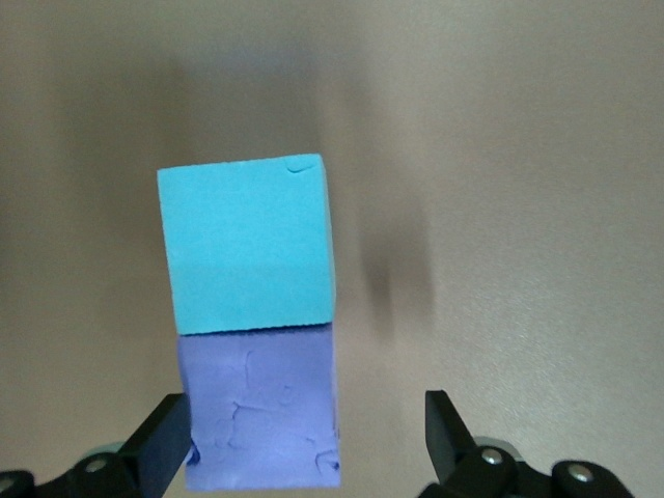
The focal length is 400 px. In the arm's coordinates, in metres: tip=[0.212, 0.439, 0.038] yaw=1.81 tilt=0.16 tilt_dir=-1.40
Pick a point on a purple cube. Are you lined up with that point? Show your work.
Purple cube: pixel (263, 410)
Spot straight below the gripper: (307, 396)
Gap right in the picture ~ -0.013 m
Gap up in the picture ~ 0.001 m
Picture right, in the arm's axes = (cos(yaw), sin(yaw)) = (cos(1.81), sin(1.81)) = (-0.237, 0.972)
Picture up, in the arm's axes = (-sin(yaw), cos(yaw)) = (-0.972, -0.237)
Move = gap right * picture right + gap up * picture up = -0.013 * (-0.237, 0.972) + 0.001 * (-0.972, -0.237) = (0.002, -0.013) m
New position = tip + move = (0.212, 0.439) + (0.002, -0.013) = (0.214, 0.426) m
Length of the move = sqrt(0.002**2 + (-0.013)**2) = 0.013 m
Lined up (within 0.02 m)? 0.013 < 0.02, so yes
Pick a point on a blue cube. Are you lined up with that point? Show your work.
Blue cube: pixel (249, 248)
Spot straight below the gripper: (307, 396)
Gap right in the picture ~ -0.016 m
Gap up in the picture ~ 0.062 m
Picture right, in the arm's axes = (cos(yaw), sin(yaw)) = (cos(1.81), sin(1.81)) = (-0.237, 0.972)
Picture up, in the arm's axes = (-sin(yaw), cos(yaw)) = (-0.972, -0.237)
Move = gap right * picture right + gap up * picture up = -0.016 * (-0.237, 0.972) + 0.062 * (-0.972, -0.237) = (-0.056, -0.030) m
New position = tip + move = (0.212, 0.439) + (-0.056, -0.030) = (0.156, 0.409) m
Length of the move = sqrt((-0.056)**2 + (-0.030)**2) = 0.064 m
Lined up (within 0.02 m)? 0.064 >= 0.02, so no
